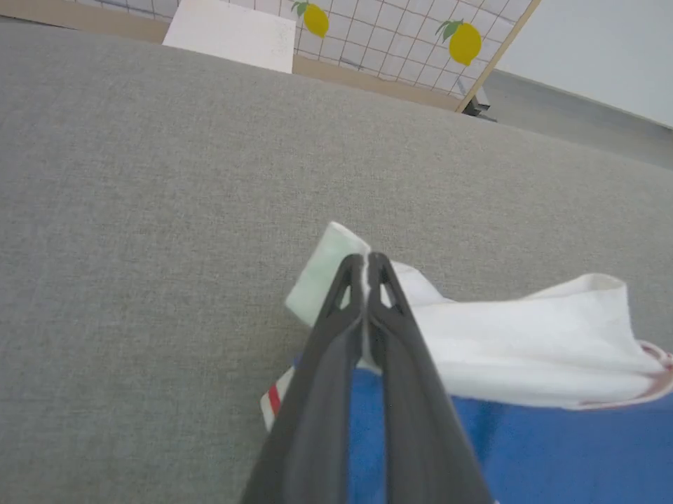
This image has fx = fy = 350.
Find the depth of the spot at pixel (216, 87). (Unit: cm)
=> That's 25.7 centimetres.
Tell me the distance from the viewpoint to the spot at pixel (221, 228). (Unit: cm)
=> 20.3 centimetres from the camera.
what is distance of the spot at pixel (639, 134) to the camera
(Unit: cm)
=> The depth is 111.1 centimetres.
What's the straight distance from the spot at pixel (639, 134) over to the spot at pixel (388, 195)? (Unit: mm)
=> ~1384 millimetres
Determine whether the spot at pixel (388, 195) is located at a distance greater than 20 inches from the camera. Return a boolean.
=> false
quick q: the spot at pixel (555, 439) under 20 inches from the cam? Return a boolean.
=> true
